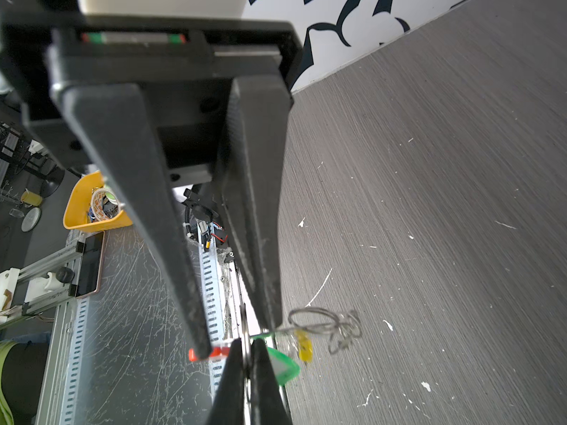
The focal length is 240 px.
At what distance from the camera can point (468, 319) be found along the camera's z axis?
14.33 inches

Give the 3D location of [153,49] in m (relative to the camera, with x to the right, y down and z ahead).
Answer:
(-0.039, -0.046, 0.066)

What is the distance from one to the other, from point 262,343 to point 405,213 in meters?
0.41

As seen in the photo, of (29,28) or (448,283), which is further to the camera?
(448,283)

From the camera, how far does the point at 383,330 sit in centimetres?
38.0

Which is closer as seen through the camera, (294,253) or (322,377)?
(322,377)

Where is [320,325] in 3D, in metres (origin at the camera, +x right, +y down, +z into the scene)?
(0.057, 0.173, 0.401)

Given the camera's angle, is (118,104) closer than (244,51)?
Yes

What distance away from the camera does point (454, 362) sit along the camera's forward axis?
0.35m

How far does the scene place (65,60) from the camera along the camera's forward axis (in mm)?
54

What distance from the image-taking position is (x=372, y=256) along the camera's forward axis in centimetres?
42.3

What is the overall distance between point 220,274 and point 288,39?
43.9 cm

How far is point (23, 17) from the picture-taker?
0.179ft

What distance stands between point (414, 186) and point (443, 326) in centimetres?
20.7

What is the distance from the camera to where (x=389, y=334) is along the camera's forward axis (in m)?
0.38

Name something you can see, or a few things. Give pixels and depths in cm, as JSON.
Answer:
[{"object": "black block", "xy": [246, 36], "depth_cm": 8.7}, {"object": "silver rail strip", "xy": [134, 37], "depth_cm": 6.5}]

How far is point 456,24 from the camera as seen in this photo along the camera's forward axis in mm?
559

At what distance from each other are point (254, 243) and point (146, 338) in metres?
0.53
